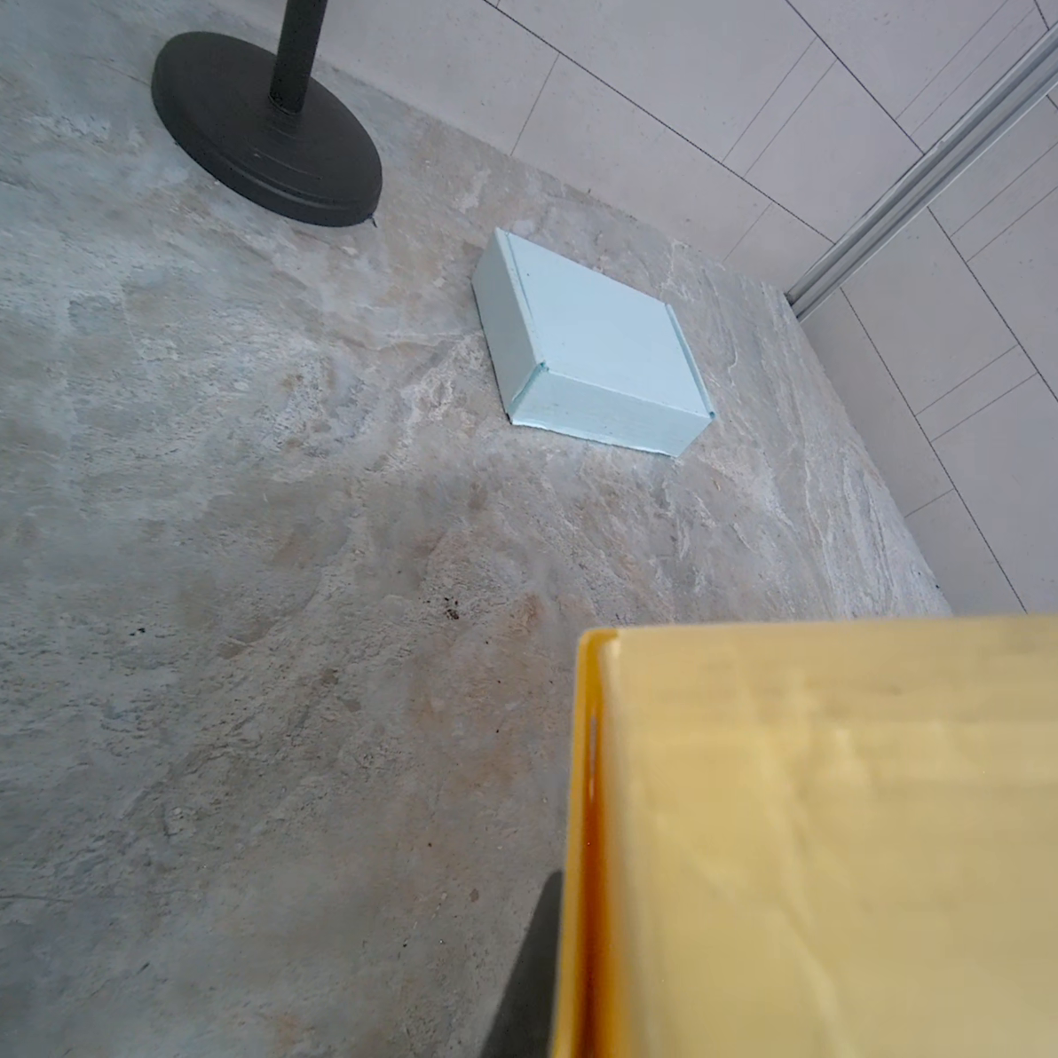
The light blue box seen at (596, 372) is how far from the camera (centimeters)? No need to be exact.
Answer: About 36 cm from the camera.
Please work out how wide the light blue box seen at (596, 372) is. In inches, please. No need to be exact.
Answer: Roughly 7 in.
